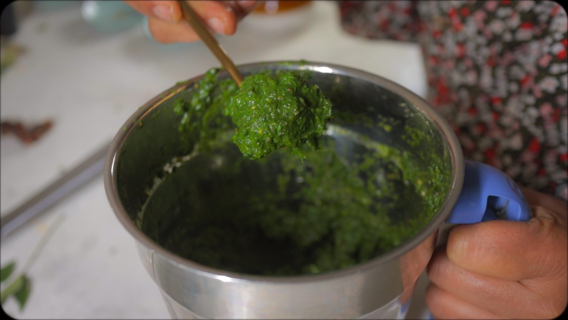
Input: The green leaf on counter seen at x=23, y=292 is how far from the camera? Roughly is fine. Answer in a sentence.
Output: It's about 0.33m away.
